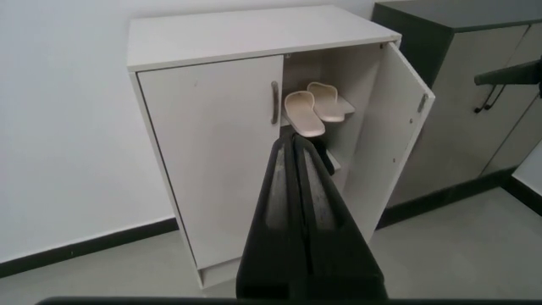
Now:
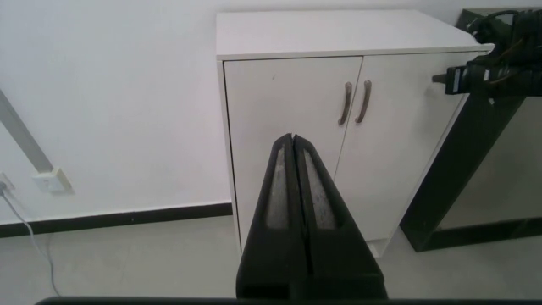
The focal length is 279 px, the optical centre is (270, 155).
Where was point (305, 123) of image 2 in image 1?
[237, 126]
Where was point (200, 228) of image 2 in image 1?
[152, 247]
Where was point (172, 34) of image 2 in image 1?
[83, 46]
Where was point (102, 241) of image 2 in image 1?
[38, 283]
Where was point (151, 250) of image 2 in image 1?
[98, 281]
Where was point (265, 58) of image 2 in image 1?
[182, 65]
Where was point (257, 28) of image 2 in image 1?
[174, 33]
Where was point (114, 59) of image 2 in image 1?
[16, 79]
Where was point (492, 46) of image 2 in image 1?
[399, 35]
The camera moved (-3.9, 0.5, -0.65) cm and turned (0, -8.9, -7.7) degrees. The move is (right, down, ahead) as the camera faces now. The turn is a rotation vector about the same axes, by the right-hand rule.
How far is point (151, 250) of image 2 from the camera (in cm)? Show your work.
In image 1: (98, 281)
Lens distortion: small
Corrected for the turn = (98, 281) rotated by (0, 8.9, 7.7) degrees = (139, 251)
Disparity in x = 139 - 151 = -12 px
Pixels from centre = 139 - 270 = -131 px
Depth = (focal length * move right - pixels from centre * move ahead) / disparity = (279 * (-3.9) - (-131) * (-0.65)) / (-12) = (-1088.1 - 85.15) / (-12) = -1173.25 / (-12) = 97.8 cm
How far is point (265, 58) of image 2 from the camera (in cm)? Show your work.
In image 1: (182, 65)
Lens distortion: small
Corrected for the turn = (182, 65) rotated by (0, 8.9, 7.7) degrees = (240, 60)
Disparity in x = 240 - 265 = -25 px
Pixels from centre = 240 - 270 = -30 px
Depth = (focal length * move right - pixels from centre * move ahead) / disparity = (279 * (-3.9) - (-30) * (-0.65)) / (-25) = (-1088.1 - 19.5) / (-25) = -1107.6 / (-25) = 44.3 cm
